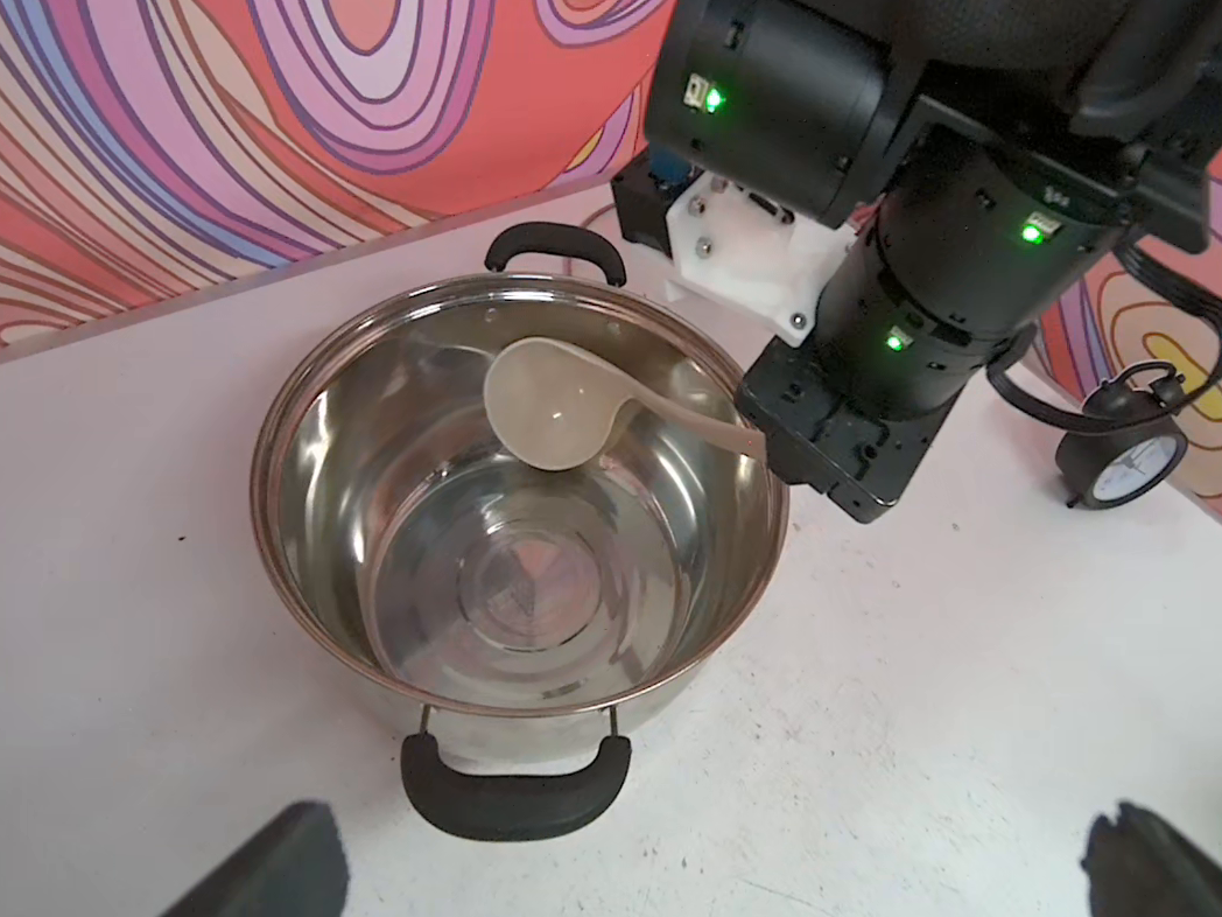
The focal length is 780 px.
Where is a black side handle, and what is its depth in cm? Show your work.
Position in the image: (477, 809)
Edge pixels: (403, 782), (627, 773)
Size in the image = √((627 − 403)² + (782 − 773)²) = 224 px
Real size ≈ 8.2 cm
Distance from the camera = focal length × real size ÷ size in the image = 780 × 8.2 ÷ 224 = 28.6 cm
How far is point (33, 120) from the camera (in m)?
0.469
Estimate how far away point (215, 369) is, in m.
0.532
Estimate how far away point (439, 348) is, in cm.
45.9
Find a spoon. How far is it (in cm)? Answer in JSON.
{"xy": [555, 396], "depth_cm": 50.5}
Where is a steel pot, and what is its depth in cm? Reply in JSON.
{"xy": [524, 600], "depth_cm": 46.9}
